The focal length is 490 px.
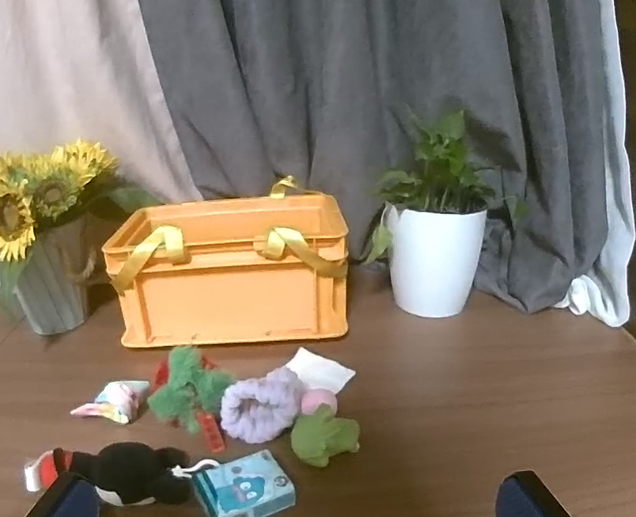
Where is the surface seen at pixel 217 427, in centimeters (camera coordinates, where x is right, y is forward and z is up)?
(-9.5, 43.2, -15.8)

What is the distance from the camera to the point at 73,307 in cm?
63.6

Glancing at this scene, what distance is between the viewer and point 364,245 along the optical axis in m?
0.784

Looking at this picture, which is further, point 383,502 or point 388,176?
point 388,176

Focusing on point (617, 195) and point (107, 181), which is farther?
point (107, 181)

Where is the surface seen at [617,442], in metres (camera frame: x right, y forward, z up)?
(0.312, 0.406, -0.175)

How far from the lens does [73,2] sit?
583 millimetres

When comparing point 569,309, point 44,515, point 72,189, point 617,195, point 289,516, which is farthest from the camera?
point 569,309

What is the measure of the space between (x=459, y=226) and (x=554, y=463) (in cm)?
30.7

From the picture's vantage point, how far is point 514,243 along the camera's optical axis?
70.8 cm

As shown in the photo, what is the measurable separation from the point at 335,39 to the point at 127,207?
0.376 m

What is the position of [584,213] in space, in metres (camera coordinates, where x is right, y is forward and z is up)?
(0.365, 0.596, 0.073)

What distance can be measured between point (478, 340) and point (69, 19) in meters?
0.736

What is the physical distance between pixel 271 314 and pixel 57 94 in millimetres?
496

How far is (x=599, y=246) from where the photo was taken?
614 millimetres

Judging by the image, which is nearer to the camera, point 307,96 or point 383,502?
point 383,502

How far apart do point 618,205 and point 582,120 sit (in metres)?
0.138

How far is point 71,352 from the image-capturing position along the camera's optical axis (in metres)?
0.584

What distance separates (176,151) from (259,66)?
0.687 feet

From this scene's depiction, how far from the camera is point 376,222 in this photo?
0.762 meters

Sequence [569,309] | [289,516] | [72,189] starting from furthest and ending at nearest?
[569,309], [72,189], [289,516]

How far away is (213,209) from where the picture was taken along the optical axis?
0.696 m

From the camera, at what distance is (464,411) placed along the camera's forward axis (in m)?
0.467
